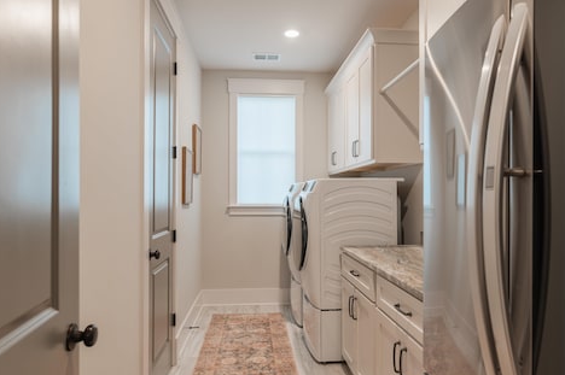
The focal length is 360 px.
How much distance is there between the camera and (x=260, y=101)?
4418mm

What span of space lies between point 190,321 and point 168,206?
150 centimetres

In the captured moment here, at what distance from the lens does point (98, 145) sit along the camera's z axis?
1463 millimetres

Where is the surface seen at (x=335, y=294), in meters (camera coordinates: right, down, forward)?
(0.40, 0.82, 2.73)

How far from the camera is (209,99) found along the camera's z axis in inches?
170

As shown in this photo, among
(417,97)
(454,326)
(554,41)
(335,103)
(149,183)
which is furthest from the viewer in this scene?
(335,103)

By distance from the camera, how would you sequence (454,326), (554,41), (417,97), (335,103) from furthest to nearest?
(335,103), (417,97), (454,326), (554,41)

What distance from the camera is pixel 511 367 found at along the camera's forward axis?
671 mm

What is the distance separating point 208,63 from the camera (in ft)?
13.5

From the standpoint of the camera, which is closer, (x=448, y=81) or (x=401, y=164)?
(x=448, y=81)

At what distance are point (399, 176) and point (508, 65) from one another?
2872 millimetres

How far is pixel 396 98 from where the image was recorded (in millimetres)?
2773

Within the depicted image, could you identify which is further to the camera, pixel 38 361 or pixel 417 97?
pixel 417 97

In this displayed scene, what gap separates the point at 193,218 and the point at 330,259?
163 centimetres

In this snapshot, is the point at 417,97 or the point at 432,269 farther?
the point at 417,97

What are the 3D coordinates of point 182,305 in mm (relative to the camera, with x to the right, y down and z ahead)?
(-897, 1067, 3204)

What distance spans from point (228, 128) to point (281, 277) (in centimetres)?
192

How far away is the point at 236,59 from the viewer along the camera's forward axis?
13.2 ft

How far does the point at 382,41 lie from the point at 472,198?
2.36 m

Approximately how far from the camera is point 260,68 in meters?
4.28

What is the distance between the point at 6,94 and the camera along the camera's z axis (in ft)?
1.95

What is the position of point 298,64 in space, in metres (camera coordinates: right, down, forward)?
(0.19, -1.40, 4.15)

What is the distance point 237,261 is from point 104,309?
2.85 m
